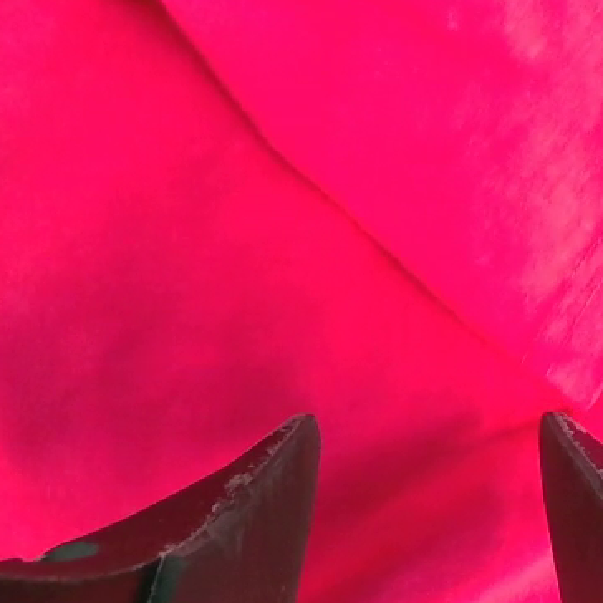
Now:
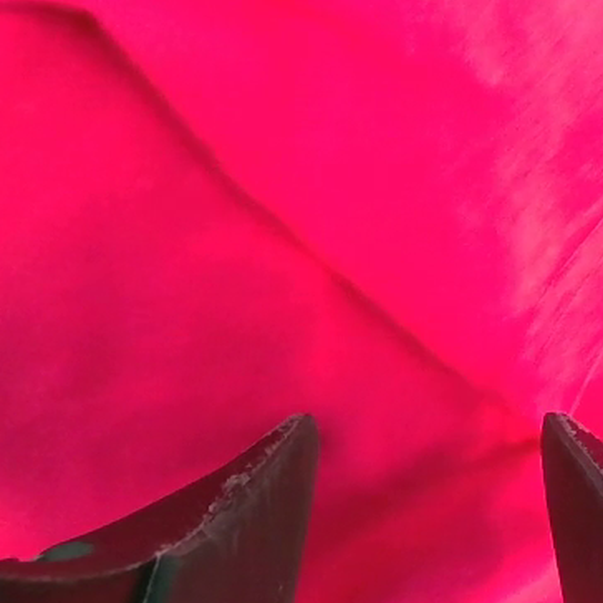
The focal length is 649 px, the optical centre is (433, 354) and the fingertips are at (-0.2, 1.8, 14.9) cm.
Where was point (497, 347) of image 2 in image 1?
[529, 318]
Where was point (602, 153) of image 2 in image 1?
out of view
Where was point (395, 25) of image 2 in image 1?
out of view
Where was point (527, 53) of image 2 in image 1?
[567, 26]
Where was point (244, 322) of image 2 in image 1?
[282, 290]
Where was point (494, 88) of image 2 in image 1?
[532, 61]
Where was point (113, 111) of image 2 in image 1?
[166, 82]
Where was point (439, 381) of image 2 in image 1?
[470, 350]
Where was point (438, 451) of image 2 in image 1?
[462, 421]
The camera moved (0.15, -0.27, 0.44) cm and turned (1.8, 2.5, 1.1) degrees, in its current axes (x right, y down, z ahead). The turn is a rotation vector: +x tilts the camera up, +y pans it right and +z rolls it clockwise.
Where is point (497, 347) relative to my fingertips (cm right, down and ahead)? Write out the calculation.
Same point in image 1: (529, 318)
Lens distortion: small
Without the rotation = (529, 318) rotated by (-1.8, -2.5, -1.1) degrees = (500, 337)
Disparity in y = 337 - 347 = -10 px
Pixels from centre = 337 - 354 = -17 px
Depth = (focal length * move down - pixels from centre * move ahead) / disparity = (649 * (-0.27) - (-17) * 0.44) / (-10) = (-175.23 - (-7.48)) / (-10) = -167.75 / (-10) = 16.8 cm
Right of the camera = (x - centre x) * depth / focal length = (497 - 433) * 16.8 / 649 = 1.7 cm
Down from the camera = (y - centre y) * depth / focal length = (347 - 354) * 16.8 / 649 = -0.2 cm
Offset = (right, down, depth) - fingertips = (1.7, -0.2, 16.8) - (-0.2, 1.8, 14.9) = (1.9, -2.0, 1.9) cm
Would the fingertips close on that exact spot? no
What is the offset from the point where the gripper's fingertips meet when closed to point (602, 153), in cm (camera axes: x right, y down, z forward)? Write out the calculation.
Same point in image 1: out of view, so can't triangulate
Depth by eye ~ 16.7 cm
Right of the camera = (x - centre x) * depth / focal length = (602 - 433) * 16.7 / 649 = 4.3 cm
Down from the camera = (y - centre y) * depth / focal length = (153 - 354) * 16.7 / 649 = -5.2 cm
Offset = (right, down, depth) - fingertips = (4.3, -5.2, 16.7) - (-0.2, 1.8, 14.9) = (4.5, -7.0, 1.8) cm
Would the fingertips close on that exact spot? no
